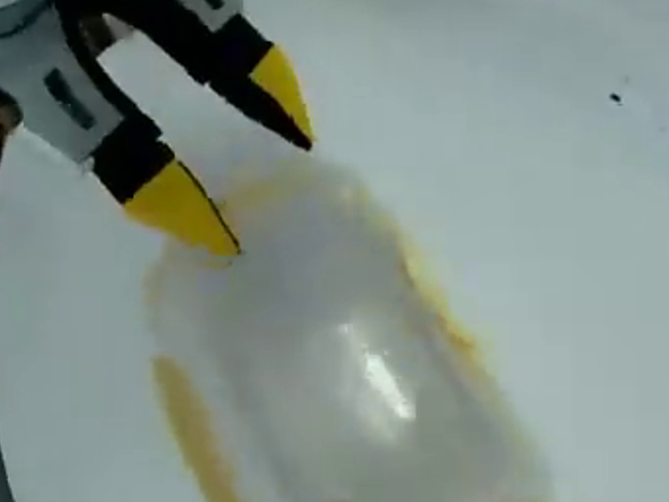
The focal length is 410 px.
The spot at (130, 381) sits 23.7 cm from the camera.
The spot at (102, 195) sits 32.5 cm from the camera.
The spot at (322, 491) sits 18.5 cm from the camera.
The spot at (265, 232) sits 26.4 cm from the camera.
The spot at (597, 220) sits 22.5 cm from the camera.
